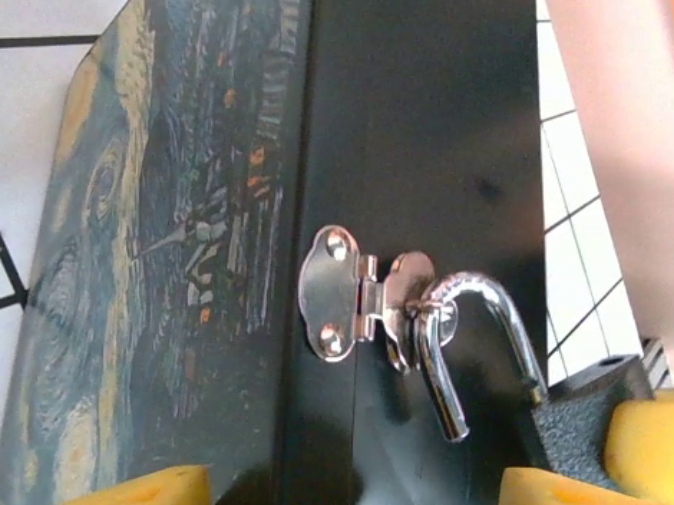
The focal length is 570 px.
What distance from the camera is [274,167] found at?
10.2 cm

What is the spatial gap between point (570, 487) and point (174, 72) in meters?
0.134

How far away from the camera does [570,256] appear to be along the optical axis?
1.860ft

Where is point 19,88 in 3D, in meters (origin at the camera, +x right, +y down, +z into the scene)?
(-0.132, -0.068, 0.242)

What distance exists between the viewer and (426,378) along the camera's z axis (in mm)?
102

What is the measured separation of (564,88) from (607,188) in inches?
5.75

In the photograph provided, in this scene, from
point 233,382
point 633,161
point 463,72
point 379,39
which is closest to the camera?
point 233,382

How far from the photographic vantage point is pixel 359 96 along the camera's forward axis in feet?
0.365

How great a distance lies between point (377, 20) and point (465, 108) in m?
0.031

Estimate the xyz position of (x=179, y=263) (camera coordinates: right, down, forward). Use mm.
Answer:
(-34, 2, 123)

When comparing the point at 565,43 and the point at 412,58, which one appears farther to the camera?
the point at 565,43

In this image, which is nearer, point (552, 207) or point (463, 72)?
point (463, 72)

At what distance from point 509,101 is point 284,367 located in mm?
104

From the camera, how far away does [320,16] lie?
11.0 centimetres

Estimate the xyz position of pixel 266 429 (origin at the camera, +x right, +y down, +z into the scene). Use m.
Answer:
(-0.011, 0.027, 0.084)

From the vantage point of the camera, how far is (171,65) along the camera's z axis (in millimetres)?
156

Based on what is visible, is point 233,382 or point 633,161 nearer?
point 233,382

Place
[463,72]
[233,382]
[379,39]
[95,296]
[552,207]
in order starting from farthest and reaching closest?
[552,207] > [95,296] > [463,72] > [379,39] > [233,382]

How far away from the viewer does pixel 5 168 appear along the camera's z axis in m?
0.232

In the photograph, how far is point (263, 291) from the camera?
9.5cm

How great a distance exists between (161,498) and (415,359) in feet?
0.160

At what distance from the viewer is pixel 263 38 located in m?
0.118
